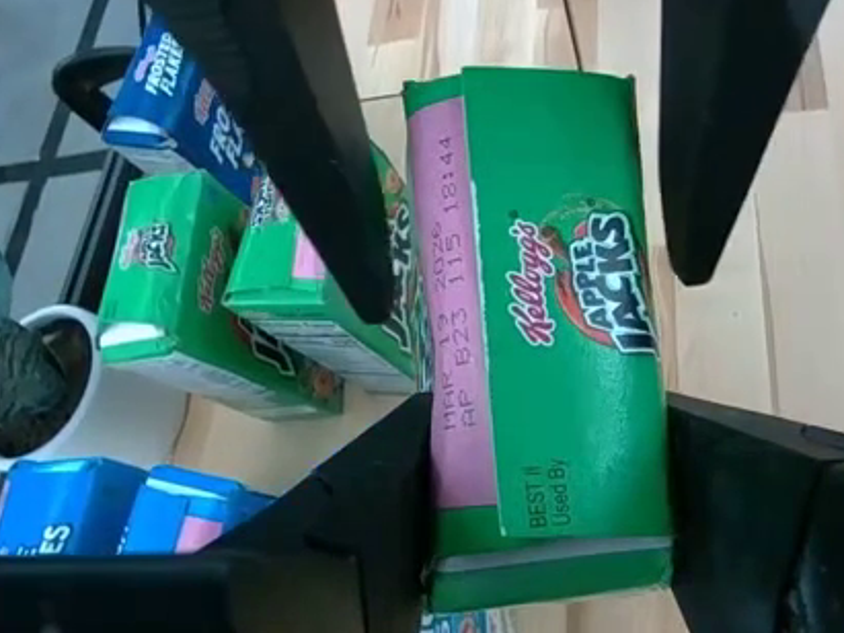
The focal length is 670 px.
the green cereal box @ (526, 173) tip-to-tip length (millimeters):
71
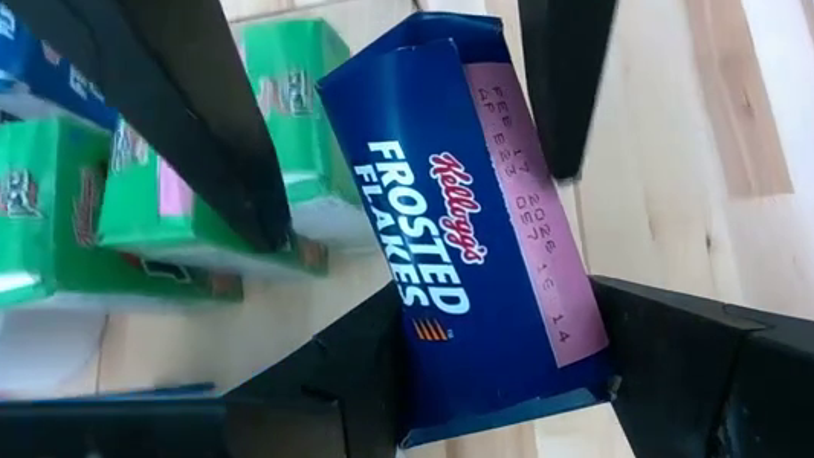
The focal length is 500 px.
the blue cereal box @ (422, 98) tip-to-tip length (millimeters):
74
